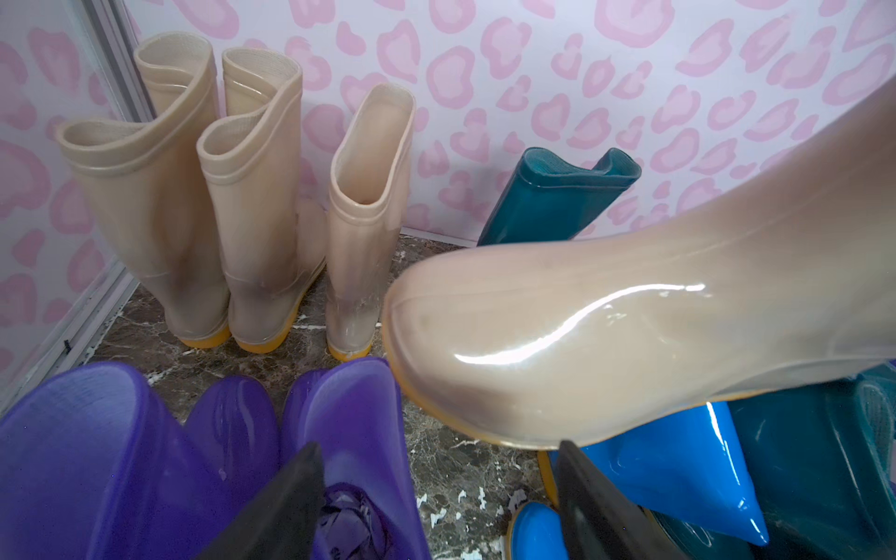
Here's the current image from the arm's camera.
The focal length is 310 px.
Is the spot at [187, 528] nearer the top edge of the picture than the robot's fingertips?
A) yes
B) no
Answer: B)
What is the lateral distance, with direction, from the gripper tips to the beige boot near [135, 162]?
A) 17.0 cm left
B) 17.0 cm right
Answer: A)
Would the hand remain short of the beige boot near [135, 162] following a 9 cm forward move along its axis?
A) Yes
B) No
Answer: A)
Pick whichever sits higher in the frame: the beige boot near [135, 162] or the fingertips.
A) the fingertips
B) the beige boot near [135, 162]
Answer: B)
